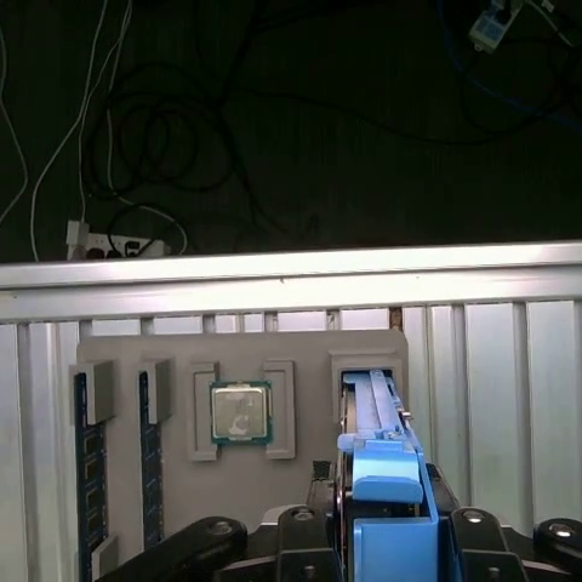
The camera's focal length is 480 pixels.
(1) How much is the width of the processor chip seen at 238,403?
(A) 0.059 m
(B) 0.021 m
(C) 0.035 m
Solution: C
